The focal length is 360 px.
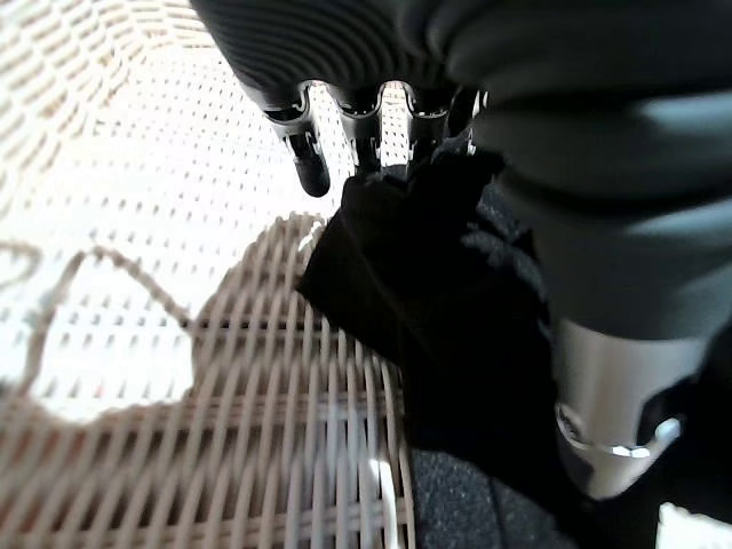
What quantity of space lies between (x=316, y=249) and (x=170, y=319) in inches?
2.93

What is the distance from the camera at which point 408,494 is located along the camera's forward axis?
0.133 meters

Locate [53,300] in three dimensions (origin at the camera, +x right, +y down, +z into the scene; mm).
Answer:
(-139, 2, 155)

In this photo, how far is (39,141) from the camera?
18.4 cm

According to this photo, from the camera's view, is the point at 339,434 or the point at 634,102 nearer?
the point at 634,102

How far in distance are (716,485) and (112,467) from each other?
22.2cm

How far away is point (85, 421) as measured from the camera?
0.134 meters

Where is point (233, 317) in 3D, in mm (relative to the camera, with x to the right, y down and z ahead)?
(-67, 11, 172)

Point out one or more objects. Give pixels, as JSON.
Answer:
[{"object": "black cloth", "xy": [436, 299]}]

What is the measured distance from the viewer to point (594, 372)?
7.5cm

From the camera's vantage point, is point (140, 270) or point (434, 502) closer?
point (434, 502)

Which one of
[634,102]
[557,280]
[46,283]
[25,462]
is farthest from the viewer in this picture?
[46,283]

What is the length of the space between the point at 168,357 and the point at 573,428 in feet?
0.503

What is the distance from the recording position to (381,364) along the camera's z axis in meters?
0.172

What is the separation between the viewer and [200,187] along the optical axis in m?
0.210

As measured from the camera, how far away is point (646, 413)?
0.076 m

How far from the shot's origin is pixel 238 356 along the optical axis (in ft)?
0.534

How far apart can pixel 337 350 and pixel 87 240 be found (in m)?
0.131
